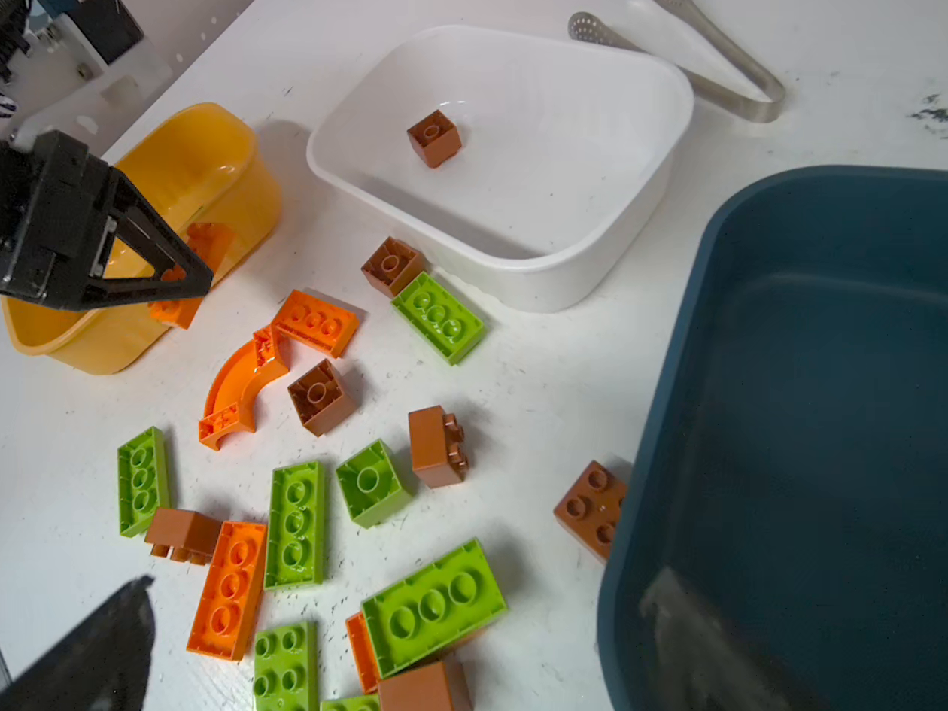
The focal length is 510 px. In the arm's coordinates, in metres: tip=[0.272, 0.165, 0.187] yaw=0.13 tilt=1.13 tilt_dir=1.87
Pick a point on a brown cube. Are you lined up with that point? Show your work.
Brown cube: pixel (436, 434)
Going straight down, the gripper lands at: (537, 666)
Offset right in the image ~ -0.033 m
Offset up in the image ~ 0.096 m
Image right, in the arm's axes = (cos(yaw), sin(yaw)) = (cos(0.13), sin(0.13)) = (0.992, 0.130)
Image up, in the arm's axes = (-sin(yaw), cos(yaw)) = (-0.130, 0.992)
Move = offset right * image right + offset up * image up = -0.033 * (0.992, 0.130) + 0.096 * (-0.130, 0.992) = (-0.045, 0.091) m
Target = tip + move = (0.272, 0.165) + (-0.045, 0.091) = (0.227, 0.256) m
Length of the move = sqrt((-0.045)**2 + 0.091**2) = 0.102 m
Lined up (within 0.02 m)? 0.102 >= 0.02, so no
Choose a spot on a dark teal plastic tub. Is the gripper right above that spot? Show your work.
Dark teal plastic tub: pixel (882, 466)
Going straight down, the gripper lands at: (537, 666)
Offset right in the image ~ 0.159 m
Offset up in the image ~ 0.063 m
Image right, in the arm's axes = (cos(yaw), sin(yaw)) = (cos(0.13), sin(0.13)) = (0.992, 0.130)
Image up, in the arm's axes = (-sin(yaw), cos(yaw)) = (-0.130, 0.992)
Move = offset right * image right + offset up * image up = 0.159 * (0.992, 0.130) + 0.063 * (-0.130, 0.992) = (0.150, 0.083) m
Target = tip + move = (0.272, 0.165) + (0.150, 0.083) = (0.422, 0.248) m
Length of the move = sqrt(0.150**2 + 0.083**2) = 0.171 m
Lined up (within 0.02 m)? 0.171 >= 0.02, so no
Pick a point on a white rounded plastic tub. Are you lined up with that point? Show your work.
White rounded plastic tub: pixel (526, 215)
Going straight down, the gripper lands at: (537, 666)
Offset right in the image ~ 0.034 m (measured in the arm's xy plane; from this camera angle, the point appears left of the landing spot)
Offset up in the image ~ 0.250 m
Image right, in the arm's axes = (cos(yaw), sin(yaw)) = (cos(0.13), sin(0.13)) = (0.992, 0.130)
Image up, in the arm's axes = (-sin(yaw), cos(yaw)) = (-0.130, 0.992)
Move = offset right * image right + offset up * image up = 0.034 * (0.992, 0.130) + 0.250 * (-0.130, 0.992) = (0.001, 0.252) m
Target = tip + move = (0.272, 0.165) + (0.001, 0.252) = (0.273, 0.417) m
Length of the move = sqrt(0.001**2 + 0.252**2) = 0.252 m
Lined up (within 0.02 m)? 0.252 >= 0.02, so no
